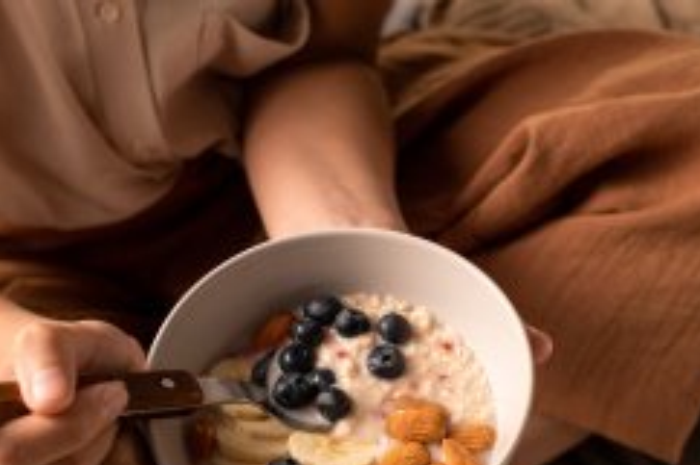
The distance from the camera to the spoon at x=140, y=400 is 0.795 metres.
